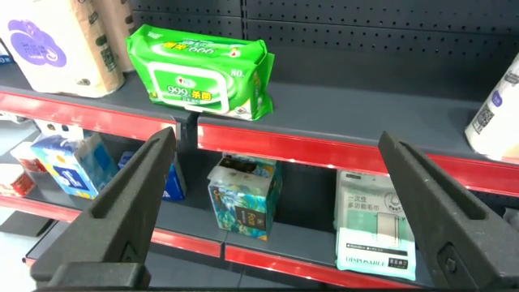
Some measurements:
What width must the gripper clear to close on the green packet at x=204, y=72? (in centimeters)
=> I'd say 10.7 centimeters.
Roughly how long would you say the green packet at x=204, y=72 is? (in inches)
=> 7.4 inches end to end.
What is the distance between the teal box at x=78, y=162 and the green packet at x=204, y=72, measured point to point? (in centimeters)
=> It's about 55.7 centimeters.
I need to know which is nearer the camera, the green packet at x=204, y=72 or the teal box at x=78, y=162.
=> The green packet is in front.
